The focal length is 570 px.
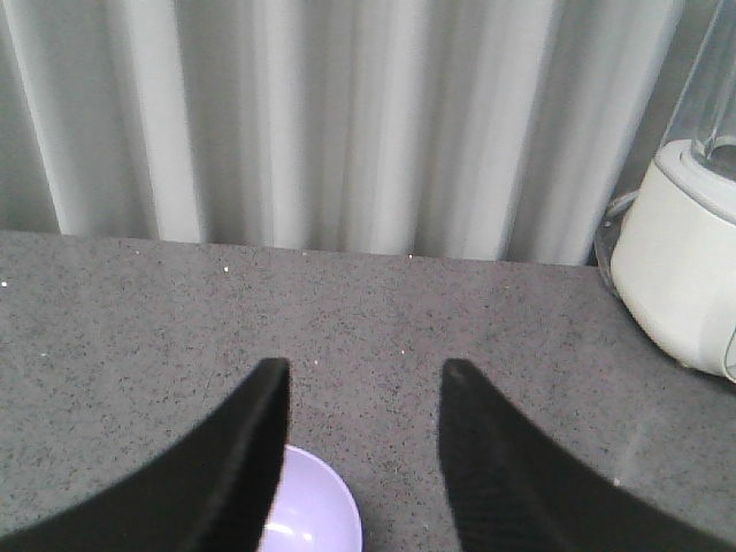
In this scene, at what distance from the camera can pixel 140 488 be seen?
0.070 meters

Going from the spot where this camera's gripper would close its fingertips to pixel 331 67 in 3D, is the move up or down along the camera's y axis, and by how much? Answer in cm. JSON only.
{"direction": "up", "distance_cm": 23.4}

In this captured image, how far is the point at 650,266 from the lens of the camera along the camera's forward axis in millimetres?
562

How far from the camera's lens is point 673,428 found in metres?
0.502

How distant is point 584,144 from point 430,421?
14.98 inches

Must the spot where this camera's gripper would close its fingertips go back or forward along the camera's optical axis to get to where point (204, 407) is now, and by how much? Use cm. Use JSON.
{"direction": "forward", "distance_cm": 36.8}

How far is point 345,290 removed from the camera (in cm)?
64.0

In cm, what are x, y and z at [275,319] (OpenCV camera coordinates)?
(-9.4, 6.4, 59.0)

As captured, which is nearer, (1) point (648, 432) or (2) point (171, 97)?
(1) point (648, 432)

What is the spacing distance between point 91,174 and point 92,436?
346 millimetres

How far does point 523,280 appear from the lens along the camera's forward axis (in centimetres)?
67.8

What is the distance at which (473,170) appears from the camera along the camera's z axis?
681mm

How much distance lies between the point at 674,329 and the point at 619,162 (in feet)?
0.668

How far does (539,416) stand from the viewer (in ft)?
1.652

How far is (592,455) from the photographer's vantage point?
18.59 inches

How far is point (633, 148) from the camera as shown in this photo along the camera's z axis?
641 millimetres

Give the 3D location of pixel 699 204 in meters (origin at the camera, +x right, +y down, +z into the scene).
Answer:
(0.290, -0.047, 0.499)

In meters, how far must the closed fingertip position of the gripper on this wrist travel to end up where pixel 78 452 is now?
0.413

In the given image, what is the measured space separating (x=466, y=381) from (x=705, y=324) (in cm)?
48.8

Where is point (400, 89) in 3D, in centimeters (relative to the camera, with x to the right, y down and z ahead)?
(3.6, -17.7, 60.0)

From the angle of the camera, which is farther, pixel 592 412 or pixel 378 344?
pixel 378 344

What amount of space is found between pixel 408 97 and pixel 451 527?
1.352 feet

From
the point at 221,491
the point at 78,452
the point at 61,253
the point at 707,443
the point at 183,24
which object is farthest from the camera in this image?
the point at 61,253

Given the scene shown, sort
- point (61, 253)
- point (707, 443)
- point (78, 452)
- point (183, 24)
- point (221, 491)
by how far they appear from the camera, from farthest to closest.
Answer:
point (61, 253), point (183, 24), point (707, 443), point (78, 452), point (221, 491)

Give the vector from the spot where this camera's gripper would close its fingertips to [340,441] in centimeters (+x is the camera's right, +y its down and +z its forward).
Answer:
(-2.1, 12.0, 34.6)

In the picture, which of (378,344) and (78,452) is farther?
(378,344)

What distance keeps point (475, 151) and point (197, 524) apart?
640 millimetres
